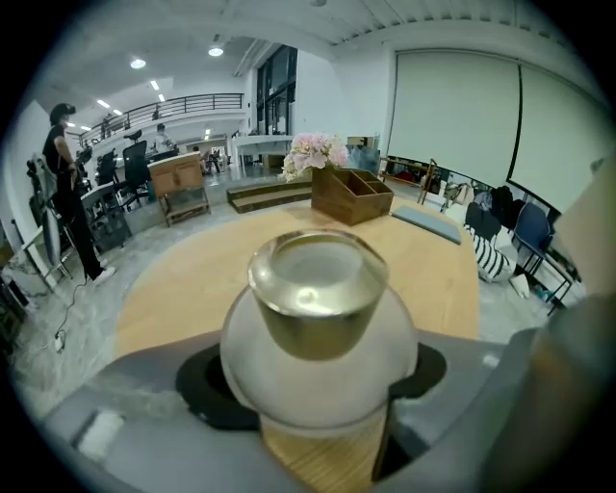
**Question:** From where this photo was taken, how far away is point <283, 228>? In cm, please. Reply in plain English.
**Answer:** Point <283, 228> appears at a camera distance of 30.8 cm.

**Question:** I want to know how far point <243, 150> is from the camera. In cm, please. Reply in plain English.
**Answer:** The camera is separated from point <243, 150> by 215.8 cm.

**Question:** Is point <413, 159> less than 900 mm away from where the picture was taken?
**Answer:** No

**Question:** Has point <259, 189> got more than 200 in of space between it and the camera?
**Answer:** No

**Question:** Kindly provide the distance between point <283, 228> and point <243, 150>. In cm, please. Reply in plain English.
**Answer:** The segment joining point <283, 228> and point <243, 150> has a length of 277.4 cm.

